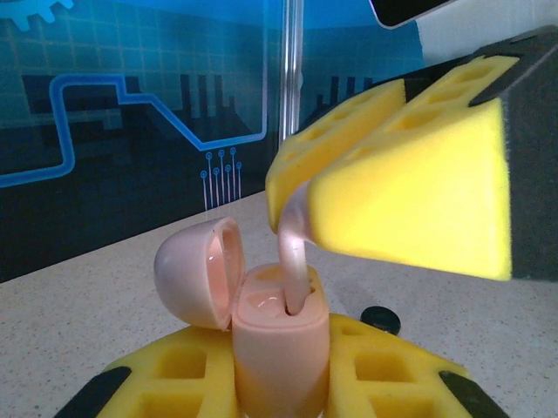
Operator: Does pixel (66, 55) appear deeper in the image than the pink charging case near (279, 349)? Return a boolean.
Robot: true
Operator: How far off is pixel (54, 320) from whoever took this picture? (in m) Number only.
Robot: 0.427
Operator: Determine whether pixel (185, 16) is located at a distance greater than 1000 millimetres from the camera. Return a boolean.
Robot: false
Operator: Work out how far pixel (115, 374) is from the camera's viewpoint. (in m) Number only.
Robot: 0.062
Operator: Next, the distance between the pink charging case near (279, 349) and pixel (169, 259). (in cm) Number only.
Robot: 3.0
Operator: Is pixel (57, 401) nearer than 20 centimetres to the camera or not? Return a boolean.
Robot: false
